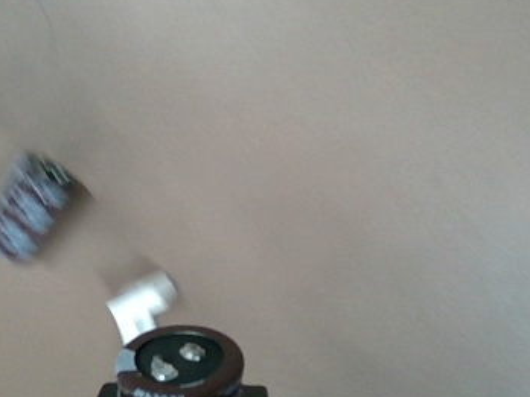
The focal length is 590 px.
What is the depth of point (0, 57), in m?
0.29
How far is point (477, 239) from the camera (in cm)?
28.2
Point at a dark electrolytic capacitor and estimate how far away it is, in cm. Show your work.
Pixel: (29, 203)
Edges: (3, 258), (51, 161)
Apparent size = sqrt((51 - 3)^2 + (258 - 161)^2) = 108 px
Actual size: about 5.2 cm
Depth = focal length * actual size / apparent size = 590 * 5.2 / 108 = 28.4 cm
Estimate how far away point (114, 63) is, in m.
0.28
